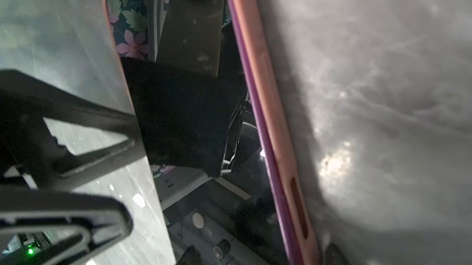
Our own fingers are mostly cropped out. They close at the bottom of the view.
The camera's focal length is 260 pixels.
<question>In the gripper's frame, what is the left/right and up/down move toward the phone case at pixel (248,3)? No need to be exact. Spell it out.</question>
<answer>two millimetres to the left, then seventy-eight millimetres up</answer>
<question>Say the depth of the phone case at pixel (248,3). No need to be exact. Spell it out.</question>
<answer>eighty-one millimetres</answer>
